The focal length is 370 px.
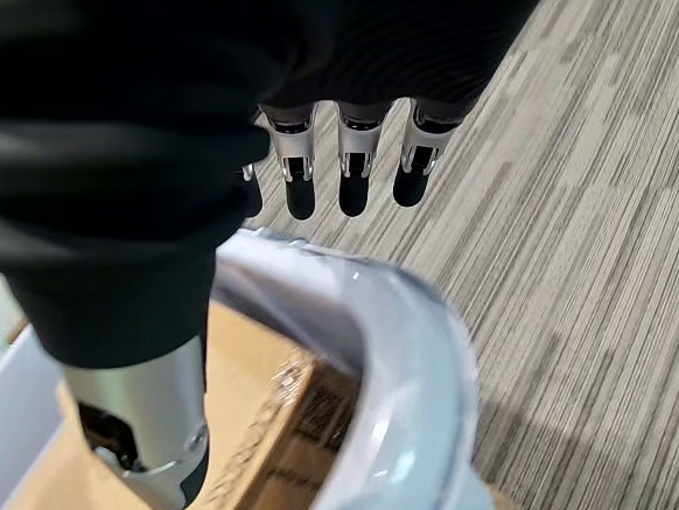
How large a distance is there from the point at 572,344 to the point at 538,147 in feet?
1.302

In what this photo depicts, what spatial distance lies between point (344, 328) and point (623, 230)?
1.952 ft

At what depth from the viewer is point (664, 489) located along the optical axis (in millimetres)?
371

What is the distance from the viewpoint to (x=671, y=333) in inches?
17.54

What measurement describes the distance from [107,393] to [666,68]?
0.933m

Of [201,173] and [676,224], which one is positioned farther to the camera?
[676,224]

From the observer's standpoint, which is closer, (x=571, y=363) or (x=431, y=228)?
(x=571, y=363)

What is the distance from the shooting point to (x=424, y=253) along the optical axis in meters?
0.713

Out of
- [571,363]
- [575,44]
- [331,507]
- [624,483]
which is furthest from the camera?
[575,44]

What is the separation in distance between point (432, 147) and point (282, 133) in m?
0.058

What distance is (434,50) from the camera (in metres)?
0.077

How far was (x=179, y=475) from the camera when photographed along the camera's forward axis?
7.3cm

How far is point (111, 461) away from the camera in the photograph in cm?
6.7

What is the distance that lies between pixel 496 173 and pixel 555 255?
224 millimetres

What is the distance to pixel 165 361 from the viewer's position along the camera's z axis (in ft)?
0.198

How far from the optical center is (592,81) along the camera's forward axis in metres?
0.739

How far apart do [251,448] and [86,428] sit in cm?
9.0

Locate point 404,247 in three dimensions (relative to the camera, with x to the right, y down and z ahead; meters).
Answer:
(0.131, -0.014, 0.749)

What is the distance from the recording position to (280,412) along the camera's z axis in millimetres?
143

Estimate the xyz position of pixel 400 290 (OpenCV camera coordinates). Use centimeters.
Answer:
(1.6, 0.9, 9.7)

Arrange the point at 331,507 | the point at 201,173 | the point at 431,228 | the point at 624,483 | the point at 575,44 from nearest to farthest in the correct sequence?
the point at 201,173 < the point at 331,507 < the point at 624,483 < the point at 431,228 < the point at 575,44

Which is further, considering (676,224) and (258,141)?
(676,224)

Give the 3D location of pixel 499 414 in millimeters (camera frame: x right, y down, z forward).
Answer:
(215, 214, 488)
